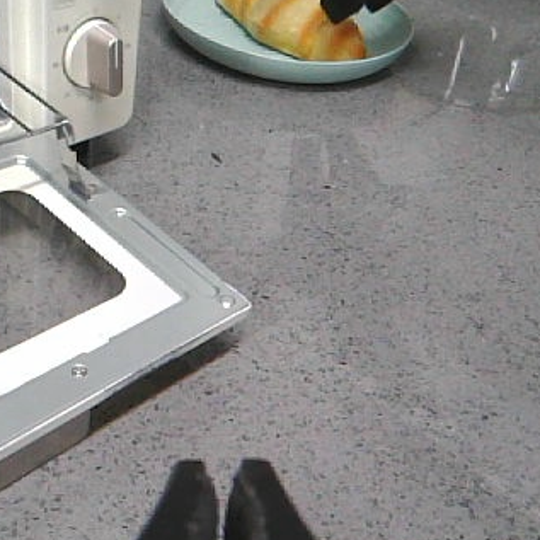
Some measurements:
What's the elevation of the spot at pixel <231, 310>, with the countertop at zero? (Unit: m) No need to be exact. 0.03
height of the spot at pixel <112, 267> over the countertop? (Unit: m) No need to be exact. 0.03
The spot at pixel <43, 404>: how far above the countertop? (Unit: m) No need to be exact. 0.03
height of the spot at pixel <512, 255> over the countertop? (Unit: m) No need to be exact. 0.00
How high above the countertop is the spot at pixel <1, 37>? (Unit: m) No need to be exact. 0.09
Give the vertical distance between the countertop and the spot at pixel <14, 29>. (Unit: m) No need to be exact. 0.10
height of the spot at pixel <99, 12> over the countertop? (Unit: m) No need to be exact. 0.10
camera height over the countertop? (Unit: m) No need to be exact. 0.27
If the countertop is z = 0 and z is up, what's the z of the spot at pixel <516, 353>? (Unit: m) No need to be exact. 0.00
